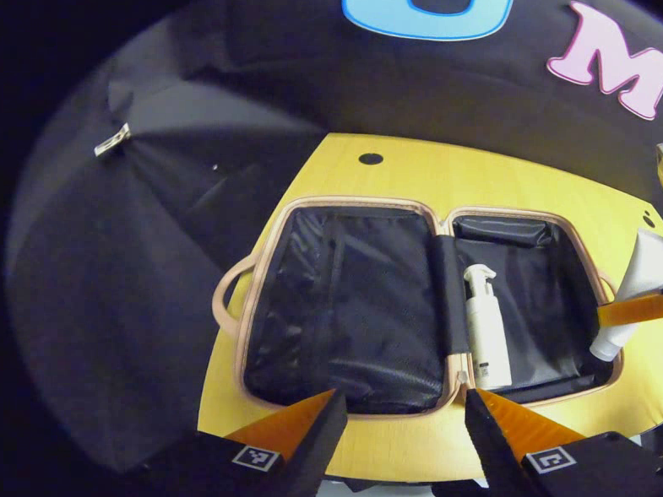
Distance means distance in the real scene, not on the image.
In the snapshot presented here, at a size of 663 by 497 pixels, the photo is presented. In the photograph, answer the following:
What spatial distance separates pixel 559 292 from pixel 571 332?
0.257 ft

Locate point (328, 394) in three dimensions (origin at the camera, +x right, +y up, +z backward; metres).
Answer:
(-0.007, -0.088, -0.130)

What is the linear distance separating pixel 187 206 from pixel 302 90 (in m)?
0.399

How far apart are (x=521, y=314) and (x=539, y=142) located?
19.87 inches

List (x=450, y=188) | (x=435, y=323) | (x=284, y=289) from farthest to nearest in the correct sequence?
(x=450, y=188) → (x=284, y=289) → (x=435, y=323)

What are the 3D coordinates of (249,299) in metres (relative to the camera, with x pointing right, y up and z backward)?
(-0.096, -0.062, -0.299)

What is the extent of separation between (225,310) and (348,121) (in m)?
0.566

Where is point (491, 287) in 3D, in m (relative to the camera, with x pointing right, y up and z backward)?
(0.201, -0.055, -0.301)

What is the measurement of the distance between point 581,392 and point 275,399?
334 millimetres

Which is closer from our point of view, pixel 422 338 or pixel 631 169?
pixel 422 338

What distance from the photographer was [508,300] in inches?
12.43

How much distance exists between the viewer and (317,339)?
267 millimetres

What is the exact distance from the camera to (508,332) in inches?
11.20

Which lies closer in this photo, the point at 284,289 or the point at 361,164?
the point at 284,289

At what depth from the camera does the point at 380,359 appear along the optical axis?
0.243m

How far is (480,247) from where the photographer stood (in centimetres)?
38.2

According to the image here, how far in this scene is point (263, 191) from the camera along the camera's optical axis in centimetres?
76.9

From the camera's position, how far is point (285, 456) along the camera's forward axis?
0.223ft

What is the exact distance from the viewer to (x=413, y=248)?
1.133ft

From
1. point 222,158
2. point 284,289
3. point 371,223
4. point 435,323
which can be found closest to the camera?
point 435,323

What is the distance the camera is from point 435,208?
1.574 ft

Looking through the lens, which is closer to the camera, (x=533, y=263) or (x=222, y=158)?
(x=533, y=263)

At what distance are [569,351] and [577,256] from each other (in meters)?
0.167
